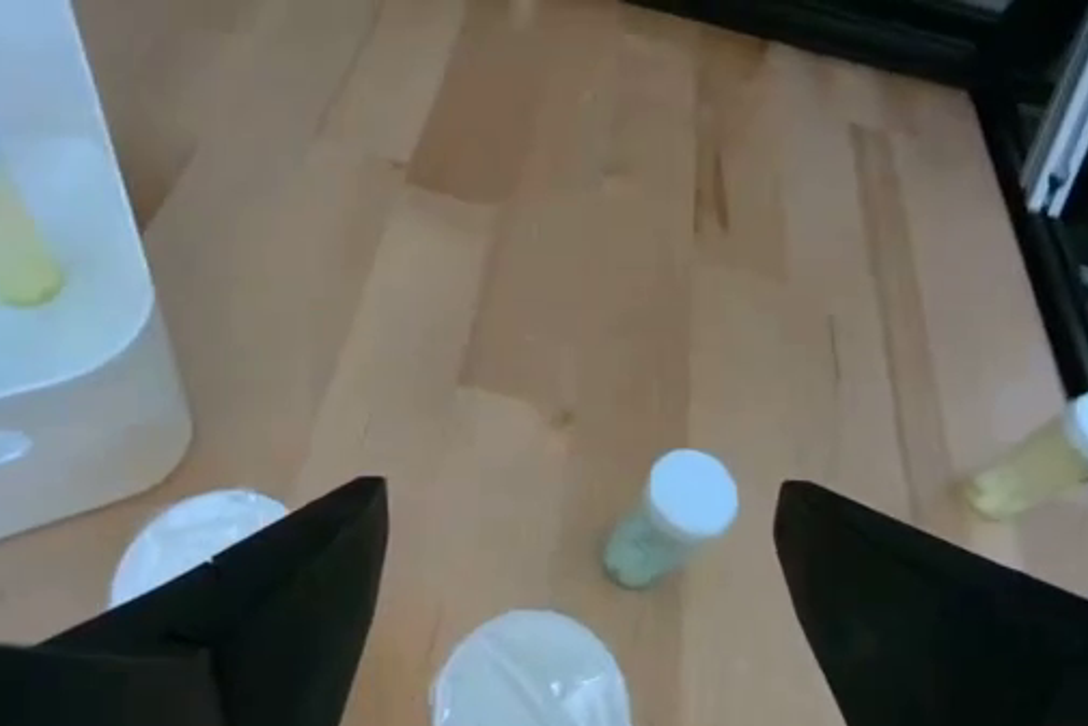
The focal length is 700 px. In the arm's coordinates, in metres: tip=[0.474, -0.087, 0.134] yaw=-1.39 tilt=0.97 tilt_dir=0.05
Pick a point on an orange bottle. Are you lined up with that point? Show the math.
Orange bottle: pixel (528, 694)
Going straight down, the gripper lands at: (508, 636)
Offset right in the image ≈ 0.005 m
Offset up in the image ≈ -0.012 m
Image right, in the arm's axes = (cos(yaw), sin(yaw)) = (cos(-1.39), sin(-1.39)) = (0.180, -0.984)
Image up, in the arm's axes = (-sin(yaw), cos(yaw)) = (0.984, 0.180)
Move = offset right * image right + offset up * image up = 0.005 * (0.180, -0.984) + (-0.012) * (0.984, 0.180) = (-0.011, -0.007) m
New position = tip + move = (0.474, -0.087) + (-0.011, -0.007) = (0.463, -0.094) m
Distance to move = sqrt((-0.011)^2 + (-0.007)^2) = 0.013 m
Lined up (within 0.02 m)? 0.013 < 0.02, so yes
